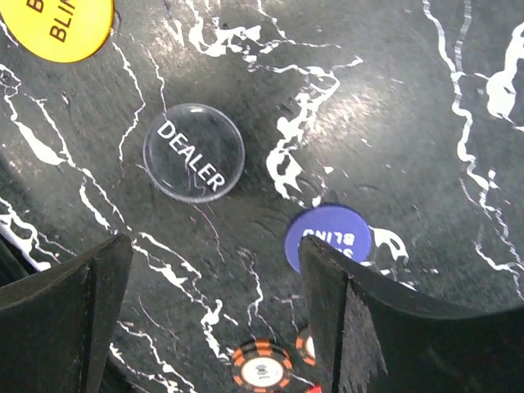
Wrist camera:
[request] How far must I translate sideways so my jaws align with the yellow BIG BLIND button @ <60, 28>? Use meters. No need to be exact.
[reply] Left 0.07 m.
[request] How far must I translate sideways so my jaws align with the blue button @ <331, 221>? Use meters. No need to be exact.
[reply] Right 0.06 m.
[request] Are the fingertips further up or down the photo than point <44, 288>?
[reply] Up.
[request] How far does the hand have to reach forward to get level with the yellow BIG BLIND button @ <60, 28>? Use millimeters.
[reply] 75 mm.
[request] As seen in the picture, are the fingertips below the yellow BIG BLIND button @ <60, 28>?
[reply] Yes.
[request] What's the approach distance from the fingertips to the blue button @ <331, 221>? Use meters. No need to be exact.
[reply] 0.03 m.
